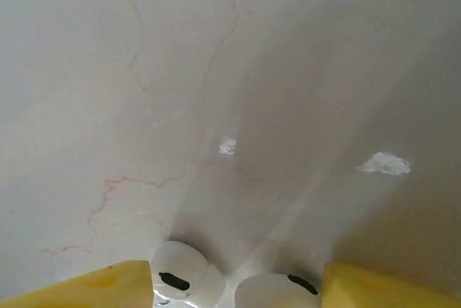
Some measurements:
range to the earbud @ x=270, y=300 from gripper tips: 9 millimeters
